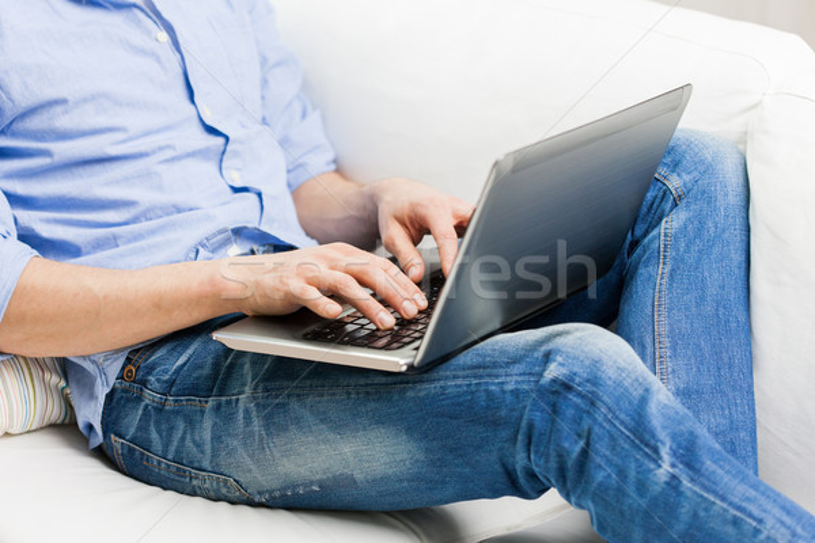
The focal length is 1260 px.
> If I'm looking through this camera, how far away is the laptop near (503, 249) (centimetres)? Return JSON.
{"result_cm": 112.2}
